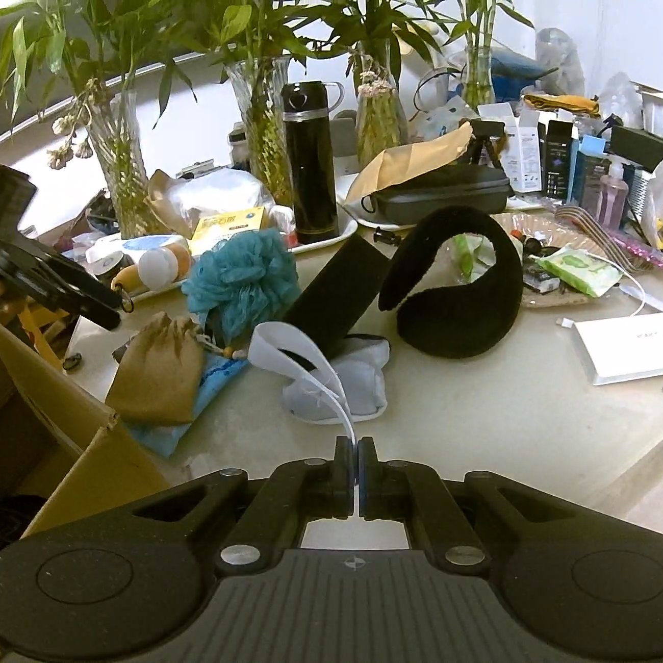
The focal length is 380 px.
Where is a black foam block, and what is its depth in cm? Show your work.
Position in the image: (339, 296)
Edge pixels: (317, 275), (363, 312)
Apparent size = √((363 − 317)² + (312 − 275)²) = 59 px
True size ≈ 4.4 cm
Distance = focal length × true size ÷ apparent size = 380 × 4.4 ÷ 59 = 28.3 cm
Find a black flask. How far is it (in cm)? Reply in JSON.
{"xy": [313, 163], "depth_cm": 47.2}
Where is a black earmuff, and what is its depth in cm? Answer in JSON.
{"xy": [461, 291], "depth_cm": 40.8}
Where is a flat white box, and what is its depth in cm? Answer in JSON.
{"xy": [640, 352], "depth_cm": 29.9}
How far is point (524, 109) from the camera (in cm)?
54.6
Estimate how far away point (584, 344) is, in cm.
32.8
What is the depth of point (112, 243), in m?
0.56
